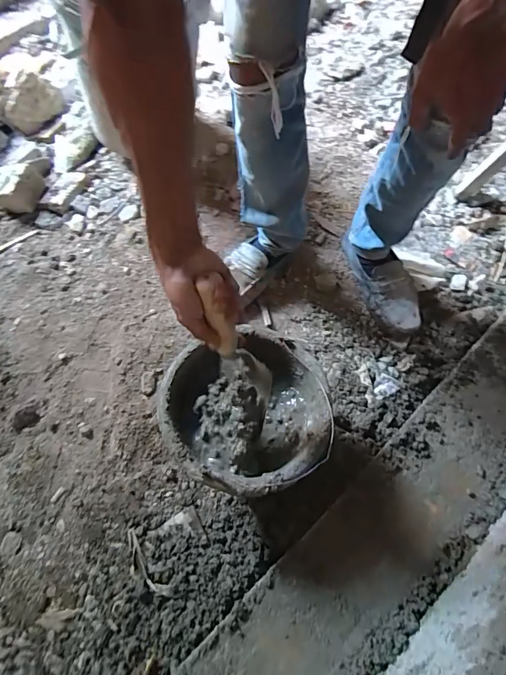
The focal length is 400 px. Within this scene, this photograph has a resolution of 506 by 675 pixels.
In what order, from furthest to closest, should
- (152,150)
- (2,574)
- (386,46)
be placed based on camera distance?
(386,46)
(2,574)
(152,150)

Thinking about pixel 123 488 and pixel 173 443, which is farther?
pixel 123 488

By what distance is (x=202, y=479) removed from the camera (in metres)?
0.536

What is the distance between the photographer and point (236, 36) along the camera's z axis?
44.6 centimetres

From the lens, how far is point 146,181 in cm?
39.0

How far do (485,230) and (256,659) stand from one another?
92.6 cm

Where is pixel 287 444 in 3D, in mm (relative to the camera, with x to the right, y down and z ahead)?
(52, 164, 617)

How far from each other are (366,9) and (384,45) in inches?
6.71

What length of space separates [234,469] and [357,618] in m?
0.273

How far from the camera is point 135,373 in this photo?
2.499ft

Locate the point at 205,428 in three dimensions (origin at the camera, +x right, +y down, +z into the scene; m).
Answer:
(-0.071, 0.137, 0.602)

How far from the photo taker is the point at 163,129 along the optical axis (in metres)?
0.370

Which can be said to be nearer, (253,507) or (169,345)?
(253,507)

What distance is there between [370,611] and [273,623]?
0.139 meters

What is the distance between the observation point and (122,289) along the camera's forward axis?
2.811 ft

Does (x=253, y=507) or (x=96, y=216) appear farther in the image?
(x=96, y=216)

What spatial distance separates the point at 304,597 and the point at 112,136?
1.003 metres

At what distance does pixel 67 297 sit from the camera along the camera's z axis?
33.48 inches

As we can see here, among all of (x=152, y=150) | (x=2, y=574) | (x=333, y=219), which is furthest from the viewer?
(x=333, y=219)

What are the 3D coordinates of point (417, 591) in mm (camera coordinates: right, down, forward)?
(234, 363, 576)

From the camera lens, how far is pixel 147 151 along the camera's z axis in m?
0.376

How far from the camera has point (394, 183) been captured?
0.622m

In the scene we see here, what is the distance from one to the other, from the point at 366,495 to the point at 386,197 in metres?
0.483
